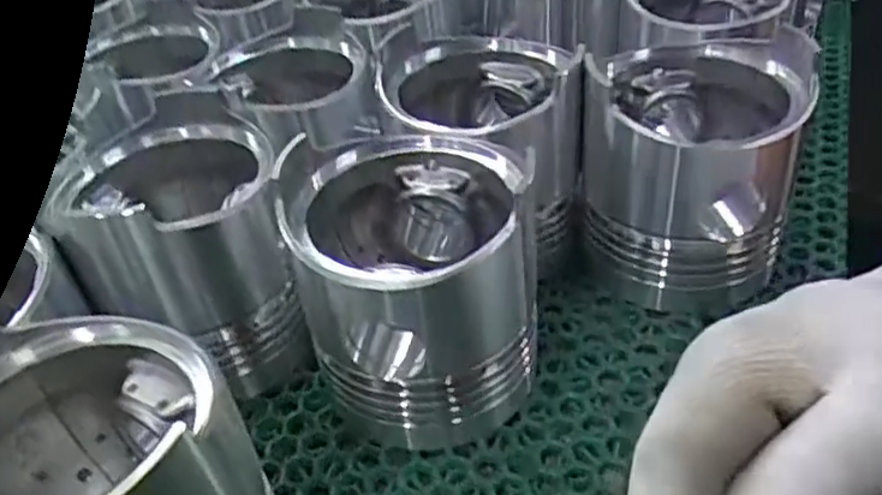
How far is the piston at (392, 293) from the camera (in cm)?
27.5
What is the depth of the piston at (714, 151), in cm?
31.0
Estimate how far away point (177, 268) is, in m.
0.263
